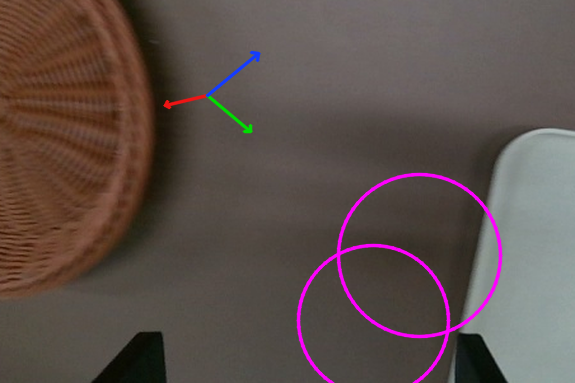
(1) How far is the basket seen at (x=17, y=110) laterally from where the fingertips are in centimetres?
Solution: Left by 23.8cm.
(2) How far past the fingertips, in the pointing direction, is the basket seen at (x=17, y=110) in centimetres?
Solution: 22.2cm.
